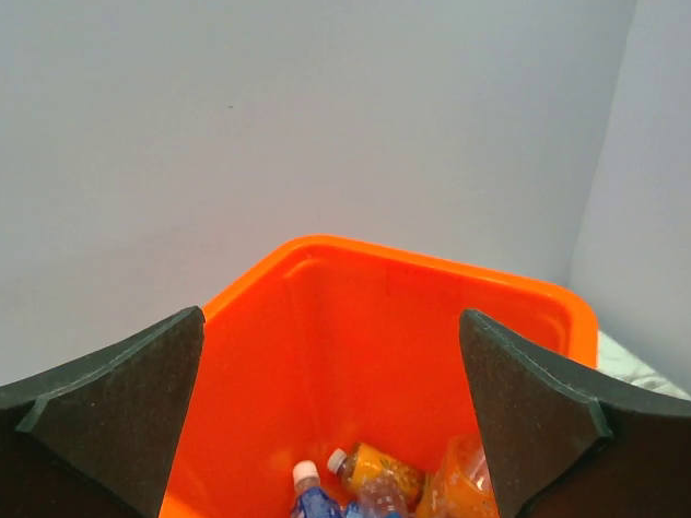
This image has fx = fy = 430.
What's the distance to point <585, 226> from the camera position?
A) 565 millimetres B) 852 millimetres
B

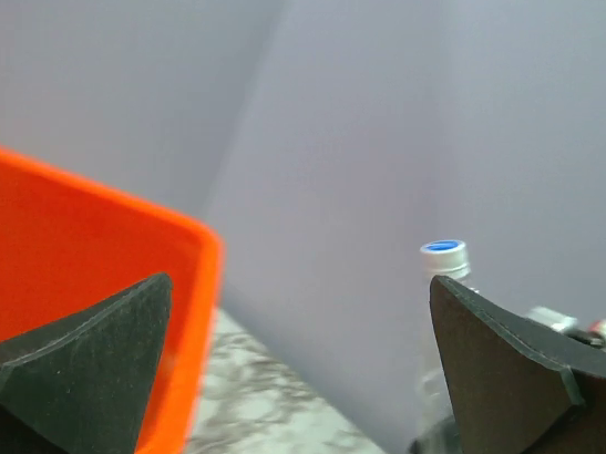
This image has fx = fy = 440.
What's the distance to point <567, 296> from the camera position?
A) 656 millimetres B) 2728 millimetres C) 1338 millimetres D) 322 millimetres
A

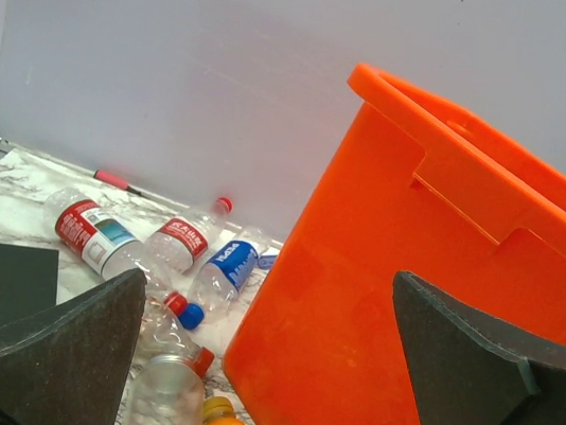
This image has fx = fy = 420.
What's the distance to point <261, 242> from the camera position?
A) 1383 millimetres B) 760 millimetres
B

